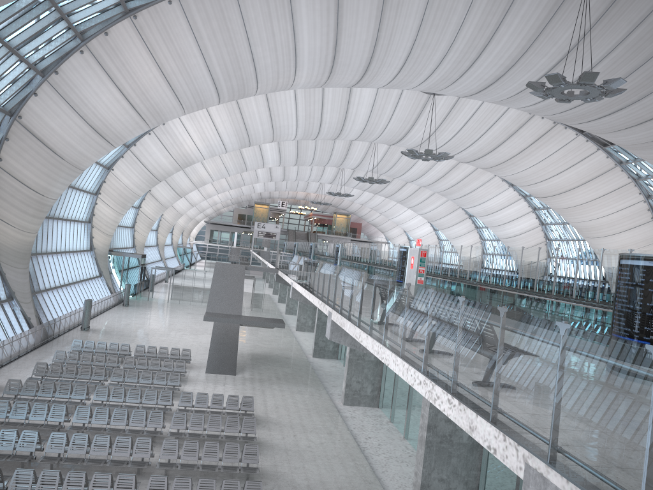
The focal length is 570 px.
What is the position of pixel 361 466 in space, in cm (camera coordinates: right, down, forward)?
(107, 670, 1716)

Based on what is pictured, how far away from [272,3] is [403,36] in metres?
6.80

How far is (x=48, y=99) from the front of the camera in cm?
2504

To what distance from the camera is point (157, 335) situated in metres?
34.8

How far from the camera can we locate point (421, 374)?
714 cm

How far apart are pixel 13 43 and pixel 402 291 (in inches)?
758

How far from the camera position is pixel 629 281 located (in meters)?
8.54

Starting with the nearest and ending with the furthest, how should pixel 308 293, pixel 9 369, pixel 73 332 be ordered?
pixel 308 293
pixel 9 369
pixel 73 332

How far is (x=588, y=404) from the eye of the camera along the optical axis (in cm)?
381

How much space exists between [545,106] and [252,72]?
18.2 metres

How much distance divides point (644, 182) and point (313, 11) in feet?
115

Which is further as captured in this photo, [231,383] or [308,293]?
[231,383]

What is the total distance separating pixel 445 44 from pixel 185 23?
12751 mm

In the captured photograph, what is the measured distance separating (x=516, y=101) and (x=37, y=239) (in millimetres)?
30348

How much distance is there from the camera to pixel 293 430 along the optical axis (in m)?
19.8

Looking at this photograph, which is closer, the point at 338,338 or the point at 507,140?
the point at 338,338

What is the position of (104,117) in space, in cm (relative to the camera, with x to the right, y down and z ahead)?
(-1072, -616, 2737)

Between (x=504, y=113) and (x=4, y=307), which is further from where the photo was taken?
(x=504, y=113)

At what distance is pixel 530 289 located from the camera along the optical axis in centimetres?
1679

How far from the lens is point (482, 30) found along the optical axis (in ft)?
90.7

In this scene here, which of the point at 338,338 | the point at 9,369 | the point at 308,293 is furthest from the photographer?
the point at 9,369

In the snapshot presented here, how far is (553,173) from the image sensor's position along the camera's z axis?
49.9 metres

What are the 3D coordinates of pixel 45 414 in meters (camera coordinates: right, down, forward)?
(-8.32, 5.01, 16.75)
